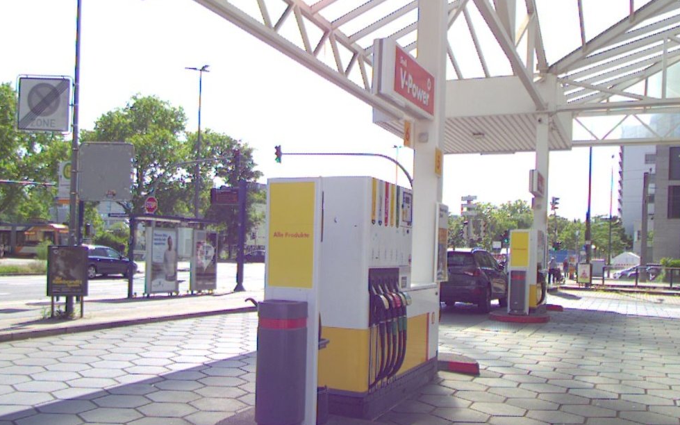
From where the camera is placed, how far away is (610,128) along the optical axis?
22.8 m

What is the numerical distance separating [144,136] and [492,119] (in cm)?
5991

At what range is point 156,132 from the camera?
74.4m

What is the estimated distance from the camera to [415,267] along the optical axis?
7920 millimetres

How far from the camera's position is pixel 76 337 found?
9.54m

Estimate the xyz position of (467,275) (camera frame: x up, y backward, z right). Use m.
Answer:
(-1.46, -16.57, 3.03)

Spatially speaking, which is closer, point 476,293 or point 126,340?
point 126,340

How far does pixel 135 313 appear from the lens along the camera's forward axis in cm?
1348

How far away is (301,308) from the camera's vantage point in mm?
4680

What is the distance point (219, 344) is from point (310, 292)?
13.7 feet

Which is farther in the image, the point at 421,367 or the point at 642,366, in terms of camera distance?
the point at 642,366

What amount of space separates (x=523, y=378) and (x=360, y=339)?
3.24 m

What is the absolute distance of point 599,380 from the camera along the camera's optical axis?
7.93 metres

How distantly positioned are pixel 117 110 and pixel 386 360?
7809cm

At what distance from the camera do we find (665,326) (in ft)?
46.7

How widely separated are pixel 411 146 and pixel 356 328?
3.07 metres

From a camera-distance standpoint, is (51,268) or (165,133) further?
(165,133)

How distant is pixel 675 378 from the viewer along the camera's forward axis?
819 cm

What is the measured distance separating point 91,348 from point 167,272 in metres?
11.7

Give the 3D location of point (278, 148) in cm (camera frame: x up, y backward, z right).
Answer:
(311, -3449, -315)

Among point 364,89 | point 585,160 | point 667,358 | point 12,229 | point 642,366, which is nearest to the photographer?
point 364,89

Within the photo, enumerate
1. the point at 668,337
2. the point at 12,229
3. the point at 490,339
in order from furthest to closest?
the point at 12,229 → the point at 668,337 → the point at 490,339

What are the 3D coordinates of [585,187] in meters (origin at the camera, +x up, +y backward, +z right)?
(1.13, -33.48, 11.56)
